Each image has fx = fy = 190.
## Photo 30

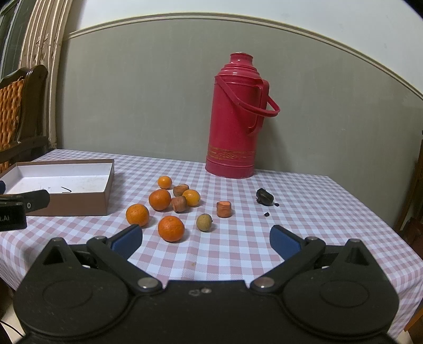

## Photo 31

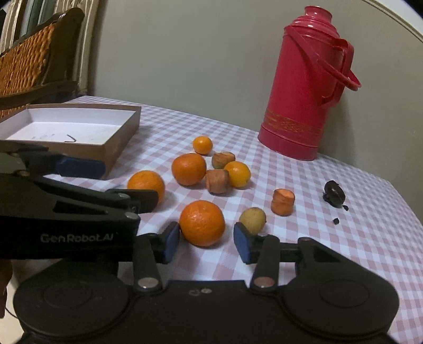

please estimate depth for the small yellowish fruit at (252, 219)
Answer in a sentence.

In camera coordinates, the small yellowish fruit at (252, 219) has a depth of 17 cm.

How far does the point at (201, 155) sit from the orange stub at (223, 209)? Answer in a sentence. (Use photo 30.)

The 3D distance between the orange stub at (223, 209) and the point at (201, 155) comes to 39 cm.

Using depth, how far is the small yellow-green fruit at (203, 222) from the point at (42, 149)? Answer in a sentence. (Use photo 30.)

Taking depth into account, the small yellow-green fruit at (203, 222) and the point at (42, 149) are 82 cm apart.

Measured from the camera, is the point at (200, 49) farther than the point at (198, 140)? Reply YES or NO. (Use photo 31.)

YES.

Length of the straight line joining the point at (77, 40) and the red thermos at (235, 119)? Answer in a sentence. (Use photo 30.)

Measured point to point, the point at (77, 40) and the red thermos at (235, 119) are 81 cm apart.

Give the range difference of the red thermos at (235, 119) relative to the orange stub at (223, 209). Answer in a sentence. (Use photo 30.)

Along the optical axis, the red thermos at (235, 119) is offset behind the orange stub at (223, 209) by 15 cm.

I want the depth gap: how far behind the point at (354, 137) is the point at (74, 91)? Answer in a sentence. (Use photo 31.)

The camera's distance to the point at (74, 91) is greater than its distance to the point at (354, 137) by 16 cm.

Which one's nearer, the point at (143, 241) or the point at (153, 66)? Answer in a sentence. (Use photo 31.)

The nearer to the camera, of the point at (143, 241) and the point at (153, 66), is the point at (143, 241).

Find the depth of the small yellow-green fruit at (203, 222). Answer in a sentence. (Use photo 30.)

The estimated depth of the small yellow-green fruit at (203, 222) from the camera is 30 cm.

